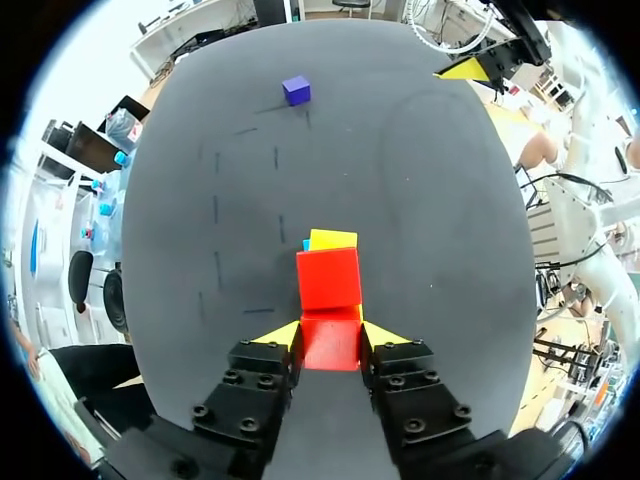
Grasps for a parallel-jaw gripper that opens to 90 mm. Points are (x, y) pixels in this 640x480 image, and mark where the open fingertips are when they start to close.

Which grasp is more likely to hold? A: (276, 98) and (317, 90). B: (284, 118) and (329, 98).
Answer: A

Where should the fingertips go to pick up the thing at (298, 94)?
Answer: [[279, 101], [313, 89]]

